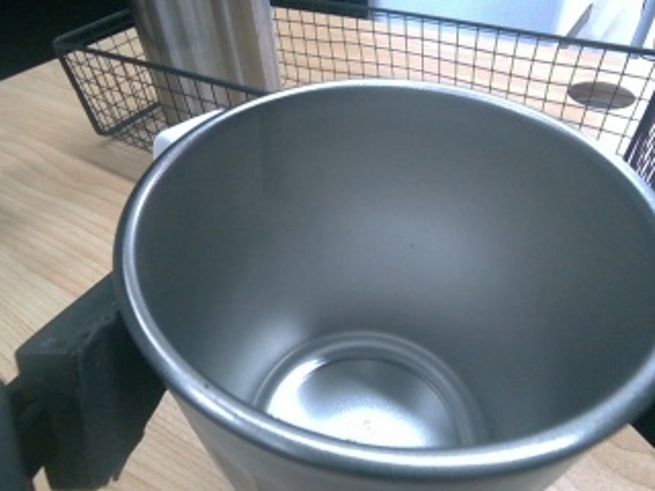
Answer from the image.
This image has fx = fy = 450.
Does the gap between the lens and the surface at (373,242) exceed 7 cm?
yes

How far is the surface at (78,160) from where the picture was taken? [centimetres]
35.4 cm

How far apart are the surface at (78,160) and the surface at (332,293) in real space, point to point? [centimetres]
30.4 cm

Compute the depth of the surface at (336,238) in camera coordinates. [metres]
0.129 m

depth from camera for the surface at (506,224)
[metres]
0.104 m

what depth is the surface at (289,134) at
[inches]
4.1 in

